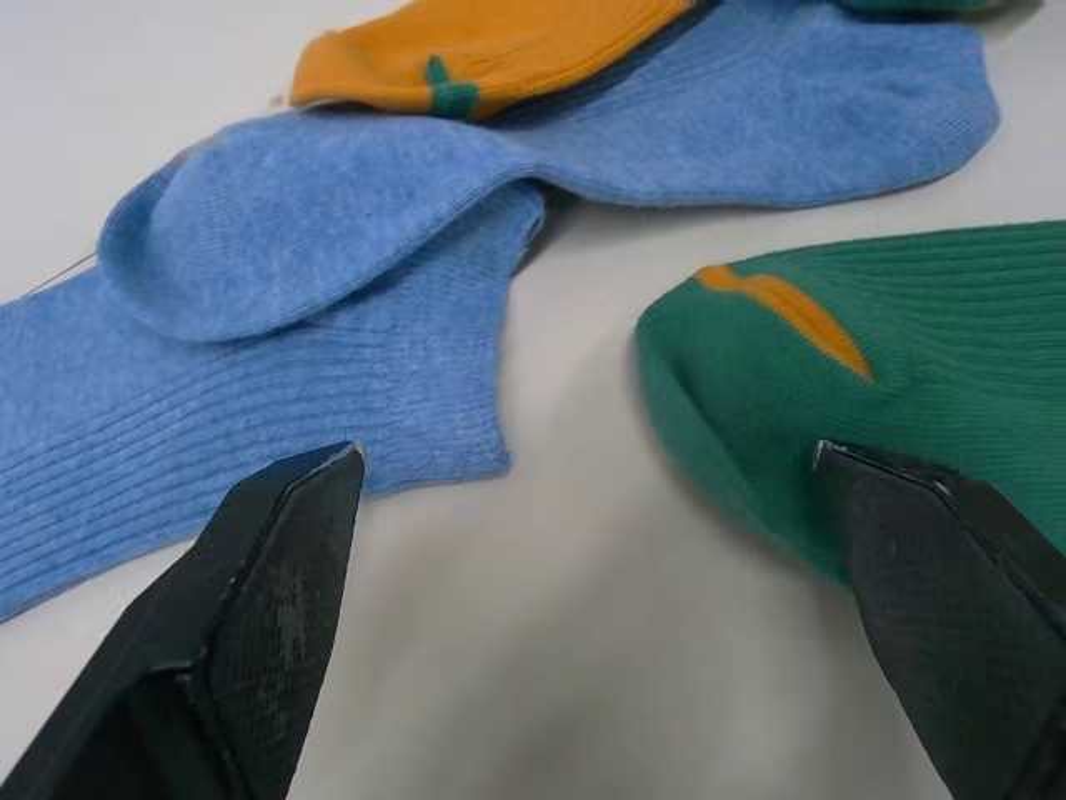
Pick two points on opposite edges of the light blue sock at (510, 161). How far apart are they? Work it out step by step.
Real size ≈ 20.5 cm
Edge pixels: (100, 254), (981, 56)
Apparent size = sqrt((981 - 100)^2 + (254 - 56)^2) = 903 px
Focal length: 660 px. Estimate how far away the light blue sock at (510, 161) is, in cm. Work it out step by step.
Depth = focal length * real size / apparent size = 660 * 20.5 / 903 = 15.0 cm
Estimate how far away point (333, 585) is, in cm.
8.9
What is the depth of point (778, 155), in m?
0.14
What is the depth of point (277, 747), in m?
0.07
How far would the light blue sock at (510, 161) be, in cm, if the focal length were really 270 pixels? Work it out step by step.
Depth = focal length * real size / apparent size = 270 * 20.5 / 903 = 6.1 cm
